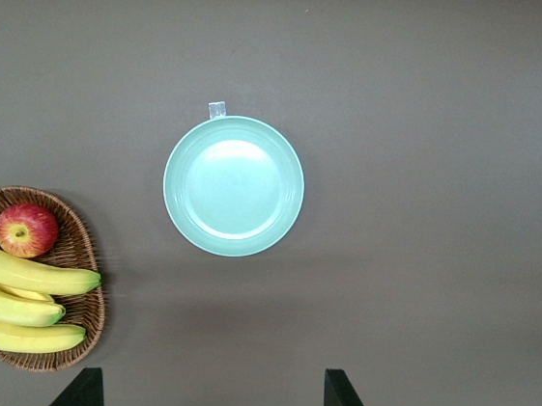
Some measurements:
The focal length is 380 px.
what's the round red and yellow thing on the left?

It's an apple.

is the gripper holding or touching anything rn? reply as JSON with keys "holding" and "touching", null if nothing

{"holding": null, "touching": null}

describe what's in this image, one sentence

A pale mint-green plate sits on a plain grey surface with a small clear tab sticking out at its top edge, a wicker basket holding an apple and bananas is at the left, and two dark gripper tips show at the bottom.

Along the gripper's pointing direction, would the round pale mint-green plate at (234, 186) lie beyond a 20 cm advance?

yes

Estimate the sideways and vertical offset of the round pale mint-green plate at (234, 186) from the gripper's line of sight.

right by 0.3 cm and up by 10.0 cm

